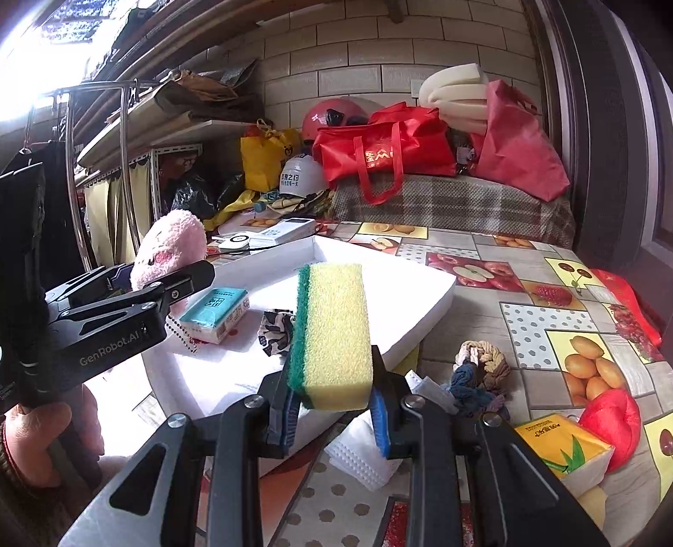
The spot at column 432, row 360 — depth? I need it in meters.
0.220 meters

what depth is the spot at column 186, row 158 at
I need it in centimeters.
98.8 centimeters

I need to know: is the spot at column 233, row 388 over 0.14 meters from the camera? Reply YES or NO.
YES

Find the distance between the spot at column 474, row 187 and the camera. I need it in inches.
23.7 inches

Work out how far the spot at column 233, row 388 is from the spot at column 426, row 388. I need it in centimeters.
15.1 centimeters

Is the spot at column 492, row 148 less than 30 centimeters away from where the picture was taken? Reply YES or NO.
NO

